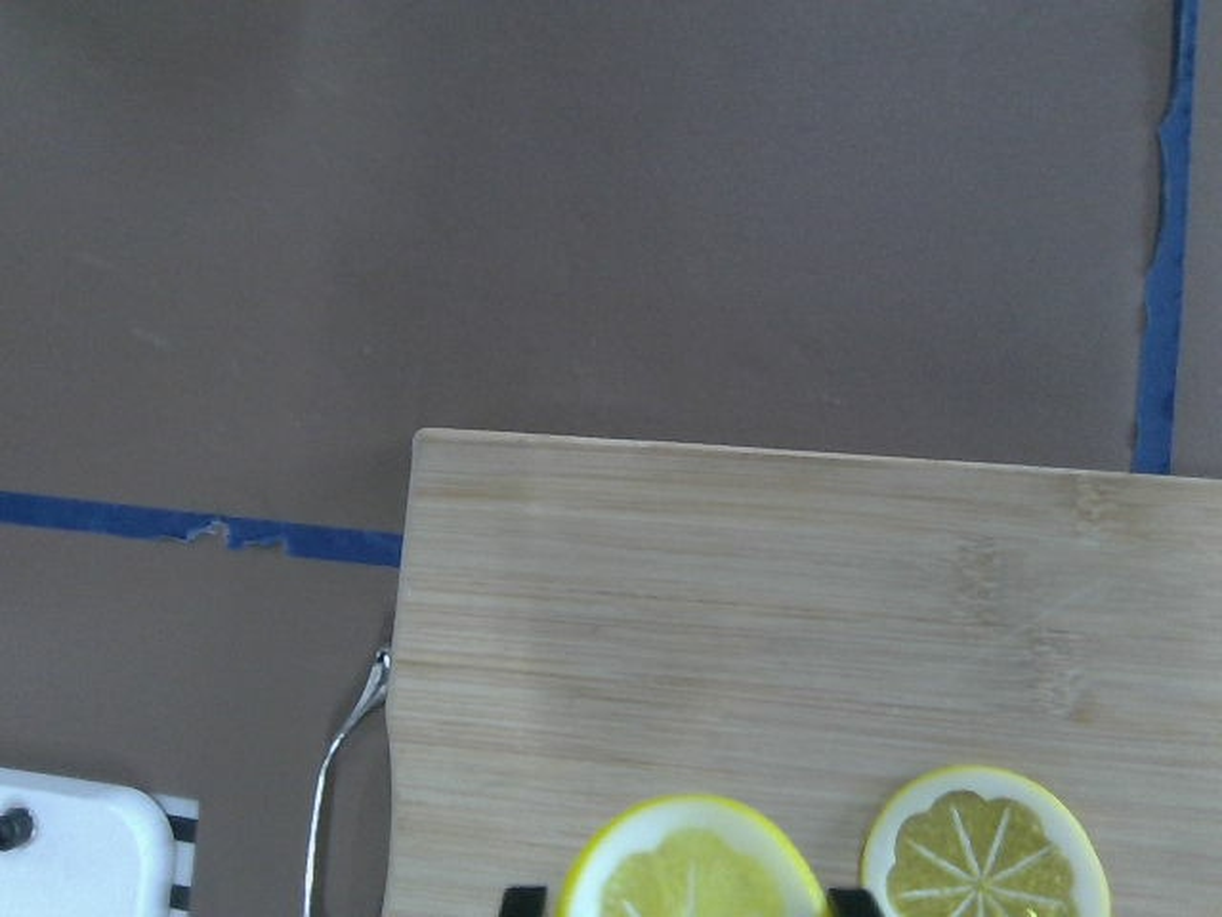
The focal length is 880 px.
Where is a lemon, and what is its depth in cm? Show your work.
Pixel: (974, 841)
Edge pixels: (867, 841), (1089, 841)
Apparent size = 1089 − 867 = 222 px
Physical size ≈ 5.7 cm
Distance from the camera = focal length × physical size ÷ apparent size = 880 × 5.7 ÷ 222 = 22.6 cm
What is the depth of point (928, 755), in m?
0.238
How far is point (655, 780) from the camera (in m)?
0.243
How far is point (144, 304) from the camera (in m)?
0.285
